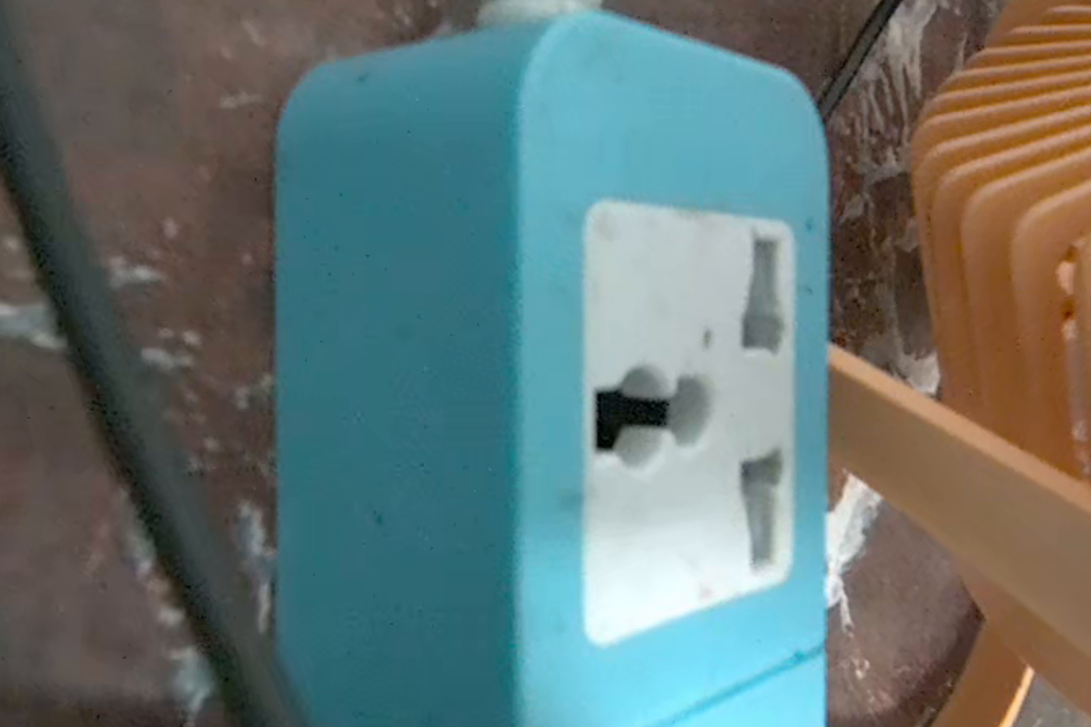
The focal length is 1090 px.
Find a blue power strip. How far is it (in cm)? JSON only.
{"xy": [554, 193], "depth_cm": 8.4}
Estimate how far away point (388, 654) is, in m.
0.09
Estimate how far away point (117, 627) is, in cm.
9.1
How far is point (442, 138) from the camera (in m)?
0.09
